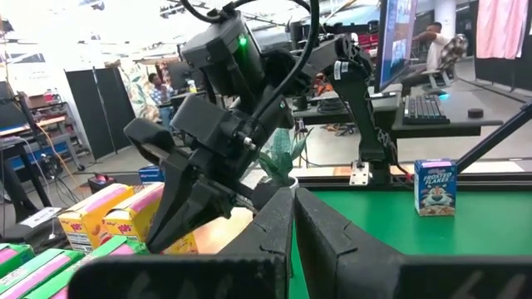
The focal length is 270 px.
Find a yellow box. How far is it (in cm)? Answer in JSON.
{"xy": [81, 218], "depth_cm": 28.7}
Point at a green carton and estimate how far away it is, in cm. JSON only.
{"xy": [15, 253], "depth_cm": 23.7}
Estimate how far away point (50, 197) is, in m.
3.446
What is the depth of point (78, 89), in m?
4.774
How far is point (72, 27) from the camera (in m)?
4.903
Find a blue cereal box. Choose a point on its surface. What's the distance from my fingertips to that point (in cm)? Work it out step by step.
Where the fingertips would meet: at (293, 199), depth ~ 11.0 cm
Blue cereal box: at (435, 181), depth ~ 57.6 cm
Forward = object depth - fingertip depth = 57.6 - 11.0 = 46.6 cm
Right of the fingertips ~ 34.9 cm
Down from the fingertips ~ 4.4 cm
Total distance = sqrt(forward**2 + right**2 + down**2) = sqrt(46.6**2 + 34.9**2 + 4.4**2) = 58.4 cm
